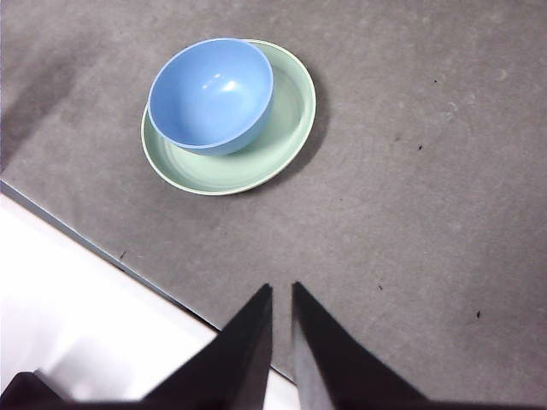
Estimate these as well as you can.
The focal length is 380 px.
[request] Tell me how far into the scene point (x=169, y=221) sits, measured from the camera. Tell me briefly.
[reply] Its depth is about 0.416 m.
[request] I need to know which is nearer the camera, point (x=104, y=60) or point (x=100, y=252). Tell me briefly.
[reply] Point (x=100, y=252) is closer.
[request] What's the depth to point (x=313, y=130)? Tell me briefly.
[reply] That's 0.421 m.
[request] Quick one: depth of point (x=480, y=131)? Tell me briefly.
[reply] It's roughly 0.385 m from the lens.
